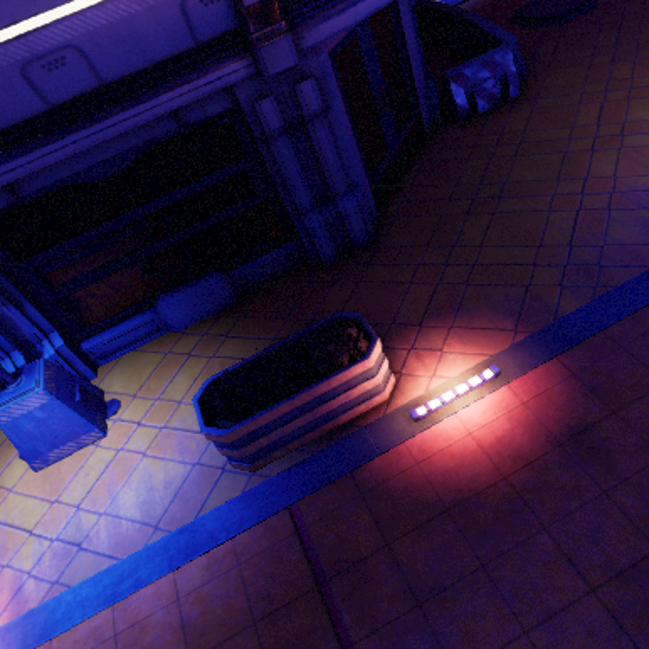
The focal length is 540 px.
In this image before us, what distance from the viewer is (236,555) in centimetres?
576

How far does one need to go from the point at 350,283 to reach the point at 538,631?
578 cm

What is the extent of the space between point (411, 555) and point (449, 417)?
1.71 metres

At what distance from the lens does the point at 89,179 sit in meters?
8.03

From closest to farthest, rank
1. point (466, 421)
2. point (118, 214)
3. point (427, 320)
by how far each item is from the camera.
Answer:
point (466, 421) < point (427, 320) < point (118, 214)

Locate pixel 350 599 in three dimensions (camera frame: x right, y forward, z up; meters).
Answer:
(0.26, 4.91, -2.67)

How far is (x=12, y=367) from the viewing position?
8580mm

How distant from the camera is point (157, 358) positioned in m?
8.94

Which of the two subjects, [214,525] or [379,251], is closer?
[214,525]

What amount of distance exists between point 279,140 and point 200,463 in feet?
15.0

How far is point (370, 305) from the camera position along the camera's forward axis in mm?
8098

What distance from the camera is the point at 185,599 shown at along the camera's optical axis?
559 cm

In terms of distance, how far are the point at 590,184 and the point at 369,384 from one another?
5.23 meters

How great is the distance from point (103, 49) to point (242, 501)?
4.97 meters

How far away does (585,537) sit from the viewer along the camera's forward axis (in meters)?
4.49

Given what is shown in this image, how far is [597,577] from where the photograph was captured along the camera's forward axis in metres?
4.19

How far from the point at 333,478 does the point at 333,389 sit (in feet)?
3.34

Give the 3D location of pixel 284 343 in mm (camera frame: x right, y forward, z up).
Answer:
(-414, 6468, -269)

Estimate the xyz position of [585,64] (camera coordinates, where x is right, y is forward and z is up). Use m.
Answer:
(5.62, 11.53, 5.45)

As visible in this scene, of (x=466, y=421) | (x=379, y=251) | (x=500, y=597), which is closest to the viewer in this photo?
(x=500, y=597)

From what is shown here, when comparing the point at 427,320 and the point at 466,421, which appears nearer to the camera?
the point at 466,421

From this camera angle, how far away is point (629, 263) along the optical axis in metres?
6.86

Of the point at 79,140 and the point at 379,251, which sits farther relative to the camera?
the point at 379,251
